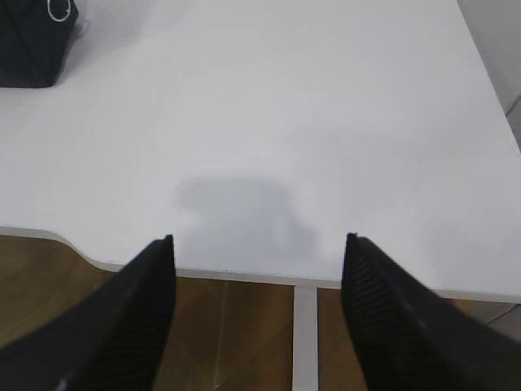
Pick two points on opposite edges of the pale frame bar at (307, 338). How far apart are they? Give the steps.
Real size ~ 6.0 cm
Opposite edges: (293, 338), (317, 338)
Size in the image = 317 - 293 = 24 px
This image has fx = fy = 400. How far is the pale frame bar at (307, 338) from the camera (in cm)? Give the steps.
Distance = focal length * real size / size in the image = 400 * 6.0 / 24 = 100.0 cm
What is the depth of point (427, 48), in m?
0.513
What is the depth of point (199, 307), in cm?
102.3
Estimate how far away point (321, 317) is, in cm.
102.7
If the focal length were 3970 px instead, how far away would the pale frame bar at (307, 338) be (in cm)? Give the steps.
Distance = focal length * real size / size in the image = 3970 * 6.0 / 24 = 992.5 cm
